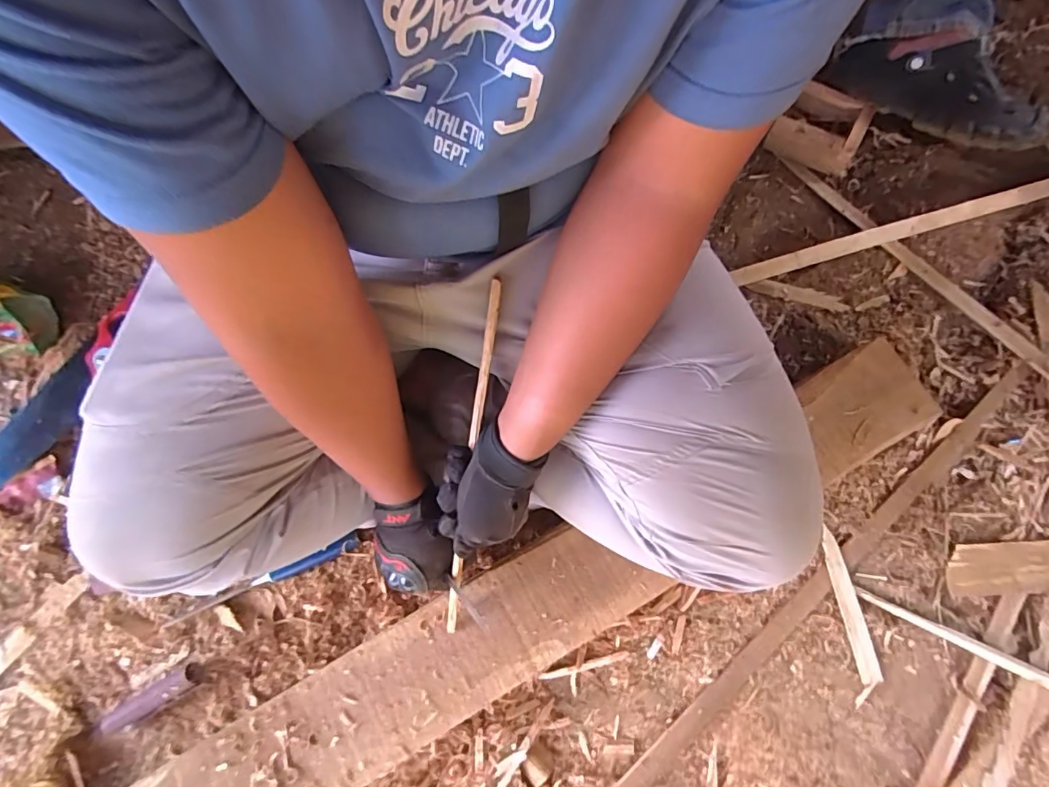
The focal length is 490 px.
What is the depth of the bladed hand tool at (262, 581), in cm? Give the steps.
Opposite edges: (165, 627), (359, 539)
Real size across the line of sight ≈ 25.3 cm
Size in the image = sqrt((359 - 165)^2 + (627 - 539)^2) = 213 px
Depth = focal length * real size / size in the image = 490 * 25.3 / 213 = 58.2 cm
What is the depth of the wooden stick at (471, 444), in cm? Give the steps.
Opposite edges: (496, 278), (449, 634)
Real size across the line of sight ≈ 34.4 cm
Size in the image = sqrt((496 - 449)^2 + (634 - 278)^2) = 359 px
Depth = focal length * real size / size in the image = 490 * 34.4 / 359 = 47.0 cm
